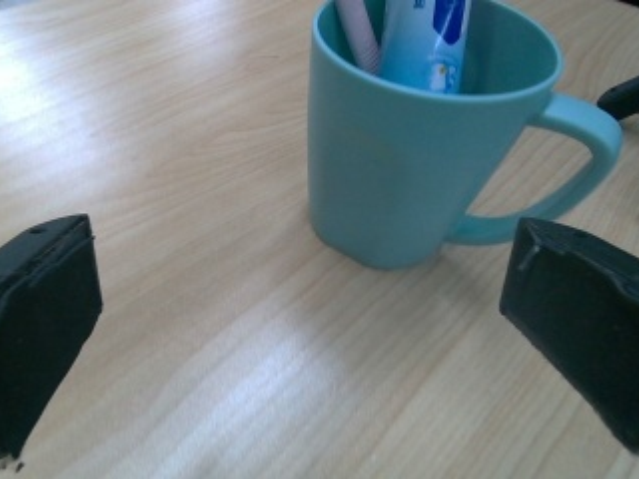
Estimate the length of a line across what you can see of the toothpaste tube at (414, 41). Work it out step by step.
True size ~ 2.9 cm
Endpoints: (382, 38), (463, 47)
Size in the image = sqrt((463 - 382)**2 + (47 - 38)**2) = 81 px
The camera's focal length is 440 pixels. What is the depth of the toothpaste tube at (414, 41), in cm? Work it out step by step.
Depth = focal length * true size / size in the image = 440 * 2.9 / 81 = 15.8 cm
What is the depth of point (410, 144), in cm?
14.7
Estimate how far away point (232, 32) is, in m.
0.358
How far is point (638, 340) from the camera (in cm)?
6.3
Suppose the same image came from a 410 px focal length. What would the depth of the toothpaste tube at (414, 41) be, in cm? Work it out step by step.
Depth = focal length * true size / size in the image = 410 * 2.9 / 81 = 14.7 cm
